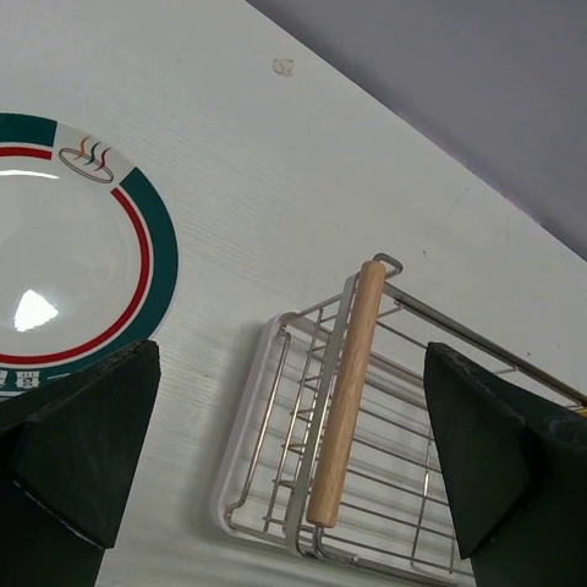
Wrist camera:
Query: The white plate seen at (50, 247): still ahead of the fingertips after they advance 10 in in the direction they face? (yes/no)
Result: no
Query: If the gripper moves 0.46 in in the direction it points, is it still short of the wooden handle, or not? (yes/no)
Result: yes
Query: Estimate the distance between the camera and the dish rack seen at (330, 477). No need to be exact.
Result: 9 in
Query: gripper to the wooden handle: go left or go right?
Result: right
